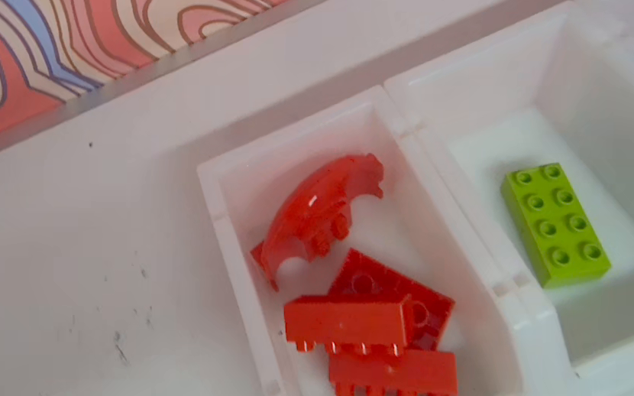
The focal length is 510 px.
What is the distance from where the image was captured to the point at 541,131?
14.81 inches

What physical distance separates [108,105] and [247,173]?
0.20 meters

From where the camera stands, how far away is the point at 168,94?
1.410ft

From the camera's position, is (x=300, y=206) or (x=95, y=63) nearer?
(x=300, y=206)

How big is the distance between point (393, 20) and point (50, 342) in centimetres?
35.6

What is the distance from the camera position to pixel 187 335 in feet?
1.11

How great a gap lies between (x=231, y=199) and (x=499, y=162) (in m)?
0.18

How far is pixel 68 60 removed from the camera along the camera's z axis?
1.415 feet

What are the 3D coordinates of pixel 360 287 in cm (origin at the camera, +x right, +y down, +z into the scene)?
(2.3, 4.8, 32.1)

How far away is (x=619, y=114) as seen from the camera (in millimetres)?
316

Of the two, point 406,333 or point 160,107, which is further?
point 160,107

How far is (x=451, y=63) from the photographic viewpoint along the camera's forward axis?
0.31 meters

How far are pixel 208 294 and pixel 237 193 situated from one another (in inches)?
2.95

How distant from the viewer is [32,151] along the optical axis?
0.42m

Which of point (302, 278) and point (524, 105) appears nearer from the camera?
point (302, 278)

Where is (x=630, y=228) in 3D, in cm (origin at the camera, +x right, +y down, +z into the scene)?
(18.0, 1.4, 34.4)

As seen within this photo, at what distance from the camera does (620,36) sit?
12.25 inches
